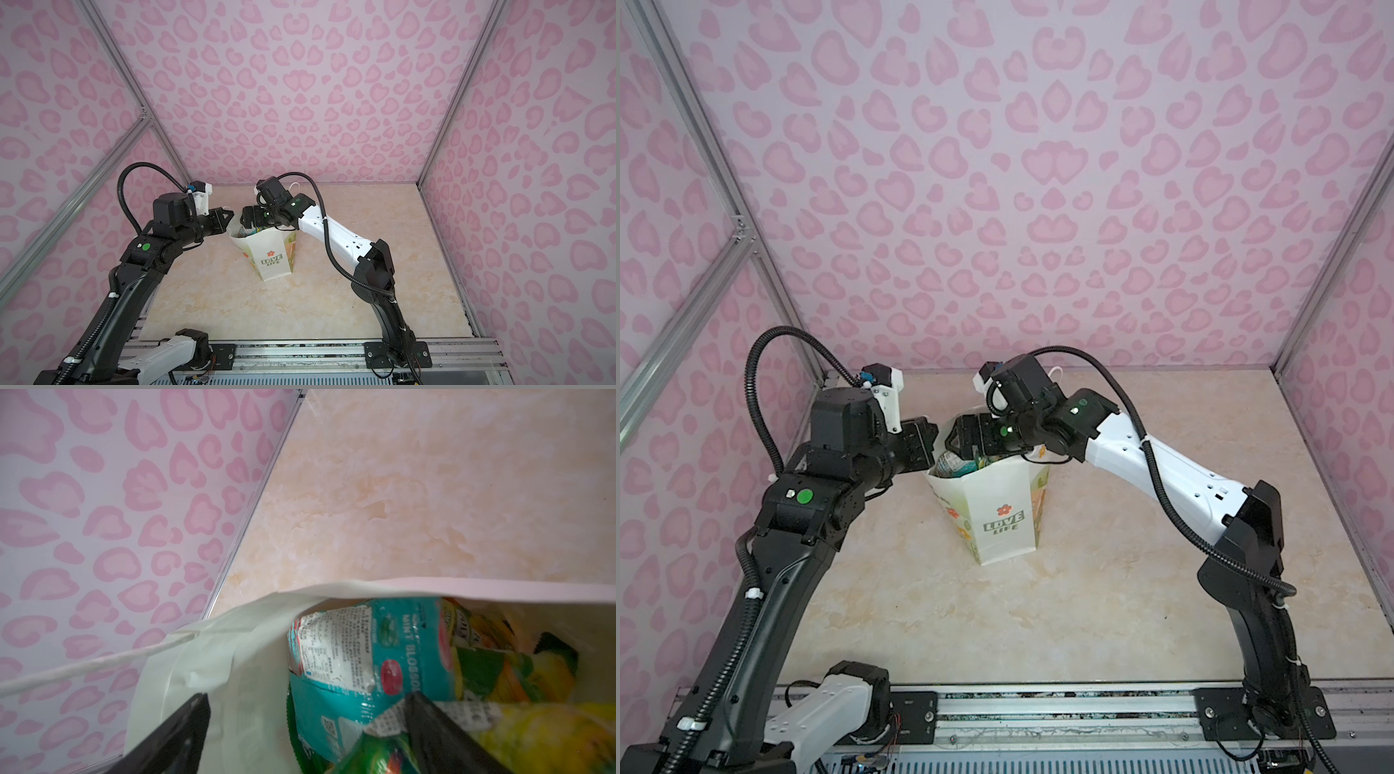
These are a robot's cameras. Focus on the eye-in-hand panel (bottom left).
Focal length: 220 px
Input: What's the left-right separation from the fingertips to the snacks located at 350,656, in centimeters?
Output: 2.7 cm to the right
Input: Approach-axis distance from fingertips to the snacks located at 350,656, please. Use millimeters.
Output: 34 mm
